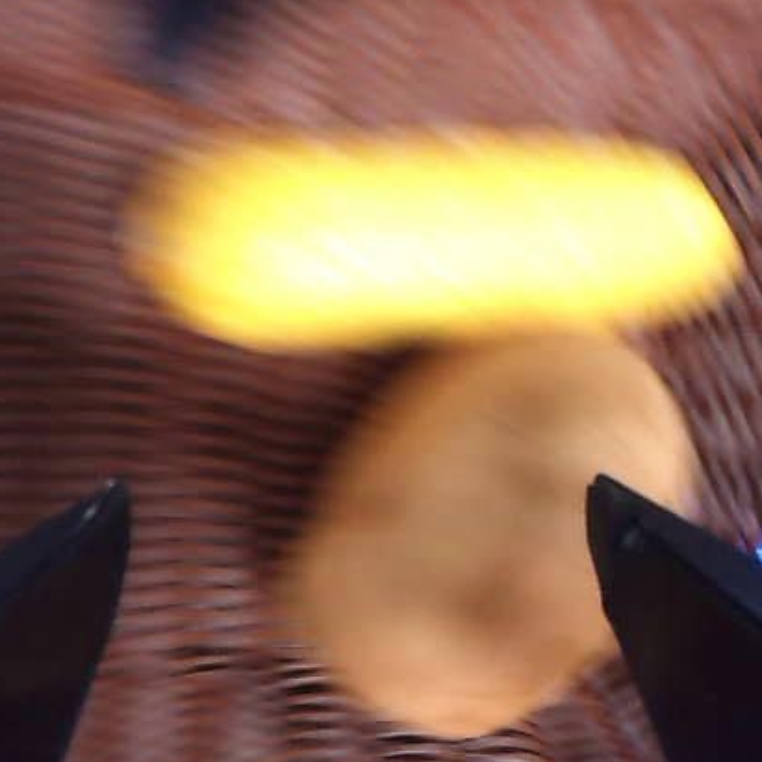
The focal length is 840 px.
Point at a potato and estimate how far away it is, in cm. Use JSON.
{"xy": [486, 531], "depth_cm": 17.0}
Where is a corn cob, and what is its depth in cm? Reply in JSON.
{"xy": [429, 241], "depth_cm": 16.9}
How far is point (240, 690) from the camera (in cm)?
19.7
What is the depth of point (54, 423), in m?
0.191
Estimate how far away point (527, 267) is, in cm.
17.6
